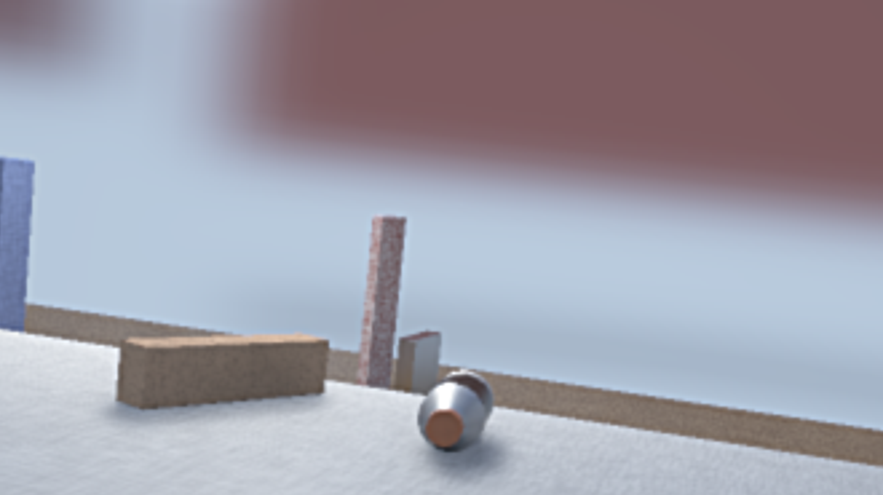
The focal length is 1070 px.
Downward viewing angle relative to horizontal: 3 deg
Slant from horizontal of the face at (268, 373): 90 deg
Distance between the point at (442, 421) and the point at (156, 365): 27.8 cm
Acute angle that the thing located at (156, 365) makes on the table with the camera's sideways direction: 47 deg
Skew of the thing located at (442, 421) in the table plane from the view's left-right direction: 81 deg
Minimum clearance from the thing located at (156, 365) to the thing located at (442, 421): 16.1 cm
